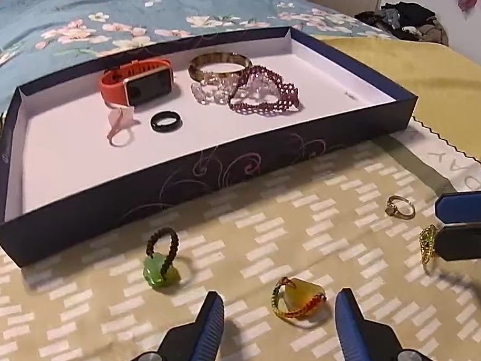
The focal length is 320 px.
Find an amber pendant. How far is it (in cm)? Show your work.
Pixel: (302, 298)
Edge pixels: (272, 296), (324, 302)
Size in pixels = sqrt((324 - 272)^2 + (302 - 296)^2) = 52 px
Actual size: about 2.3 cm
Depth = focal length * actual size / size in pixels = 320 * 2.3 / 52 = 14.2 cm
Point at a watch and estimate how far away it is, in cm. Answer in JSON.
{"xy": [136, 82], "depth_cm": 21.8}
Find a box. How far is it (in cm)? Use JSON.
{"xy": [60, 189], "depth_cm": 16.7}
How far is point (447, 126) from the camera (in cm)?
27.1
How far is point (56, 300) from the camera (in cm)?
12.2
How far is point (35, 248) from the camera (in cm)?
12.8
